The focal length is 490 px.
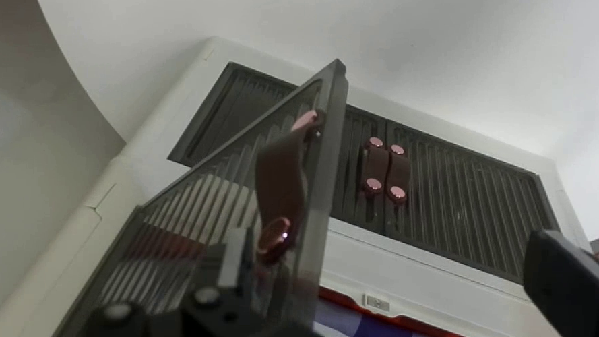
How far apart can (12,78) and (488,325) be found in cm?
91.4

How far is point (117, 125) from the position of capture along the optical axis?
0.73 metres

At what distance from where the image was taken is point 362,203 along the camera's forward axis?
461mm

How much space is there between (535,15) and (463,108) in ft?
0.42

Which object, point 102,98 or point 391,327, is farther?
point 102,98

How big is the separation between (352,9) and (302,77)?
96mm

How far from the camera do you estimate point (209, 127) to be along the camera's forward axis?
1.616 ft

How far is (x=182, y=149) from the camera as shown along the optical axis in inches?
17.91

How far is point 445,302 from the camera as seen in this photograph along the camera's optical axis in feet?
1.28

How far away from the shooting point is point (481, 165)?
58.3 cm

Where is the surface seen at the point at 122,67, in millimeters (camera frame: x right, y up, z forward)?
(-238, 135, 671)

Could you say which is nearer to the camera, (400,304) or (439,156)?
(400,304)

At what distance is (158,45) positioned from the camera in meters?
0.64

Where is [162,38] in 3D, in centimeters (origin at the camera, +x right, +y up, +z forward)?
(-17.4, 16.4, 63.6)

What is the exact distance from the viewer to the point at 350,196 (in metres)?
0.47

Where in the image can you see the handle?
(281,182)

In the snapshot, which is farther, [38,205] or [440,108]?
[38,205]

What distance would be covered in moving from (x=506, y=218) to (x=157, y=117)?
1.209ft
